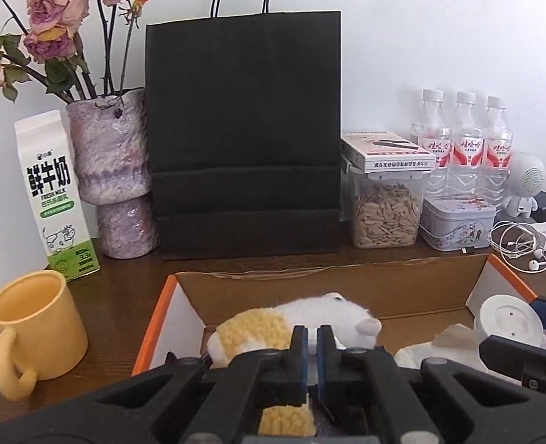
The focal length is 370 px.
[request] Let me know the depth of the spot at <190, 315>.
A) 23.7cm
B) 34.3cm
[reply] B
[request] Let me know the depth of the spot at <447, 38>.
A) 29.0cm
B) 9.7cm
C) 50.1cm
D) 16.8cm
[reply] C
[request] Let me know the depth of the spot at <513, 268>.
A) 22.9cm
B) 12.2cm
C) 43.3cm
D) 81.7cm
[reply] C
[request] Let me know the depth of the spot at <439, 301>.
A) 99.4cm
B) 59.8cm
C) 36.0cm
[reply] C
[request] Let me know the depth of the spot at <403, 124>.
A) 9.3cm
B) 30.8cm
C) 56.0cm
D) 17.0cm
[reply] C
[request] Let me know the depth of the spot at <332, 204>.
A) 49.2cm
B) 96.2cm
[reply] A
